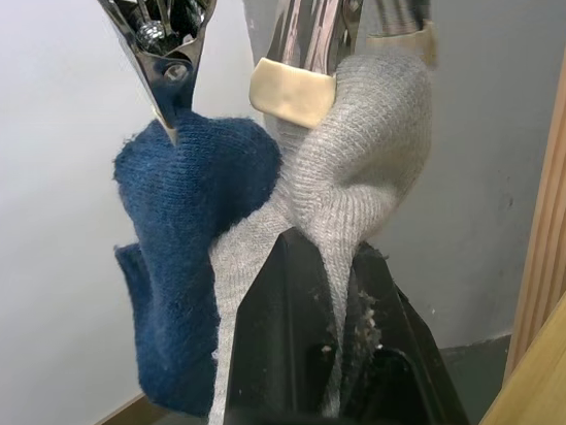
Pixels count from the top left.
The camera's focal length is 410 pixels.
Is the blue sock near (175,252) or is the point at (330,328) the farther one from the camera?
blue sock near (175,252)
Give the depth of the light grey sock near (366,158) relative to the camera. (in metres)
0.089
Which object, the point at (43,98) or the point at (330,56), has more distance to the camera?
point at (43,98)
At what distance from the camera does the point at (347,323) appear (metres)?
0.070
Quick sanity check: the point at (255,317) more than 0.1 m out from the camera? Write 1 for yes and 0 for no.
0
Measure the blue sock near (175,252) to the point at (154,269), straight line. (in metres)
0.008
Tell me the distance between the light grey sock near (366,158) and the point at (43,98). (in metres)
0.613
